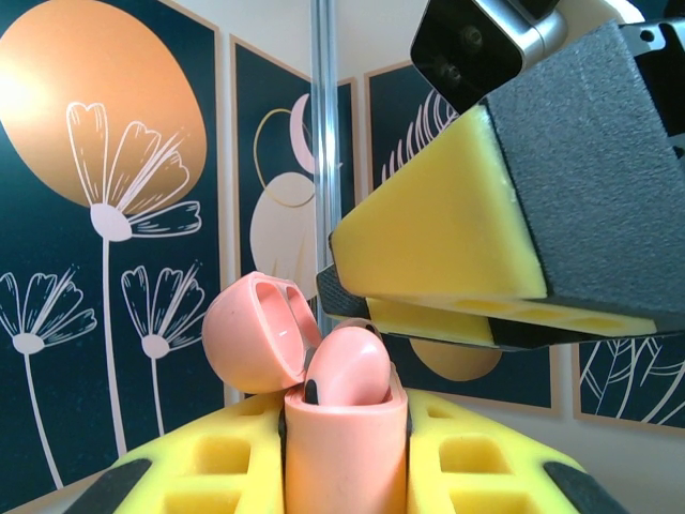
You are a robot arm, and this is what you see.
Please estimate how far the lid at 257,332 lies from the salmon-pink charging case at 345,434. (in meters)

0.02 meters.

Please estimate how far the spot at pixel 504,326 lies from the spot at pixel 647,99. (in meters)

0.09 meters.

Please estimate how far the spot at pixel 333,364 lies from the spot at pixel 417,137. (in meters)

0.76 meters.

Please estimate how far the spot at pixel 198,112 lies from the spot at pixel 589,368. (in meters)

0.71 meters.

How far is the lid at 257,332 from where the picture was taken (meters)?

0.07 meters.

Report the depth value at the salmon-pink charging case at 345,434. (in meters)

0.06 meters.

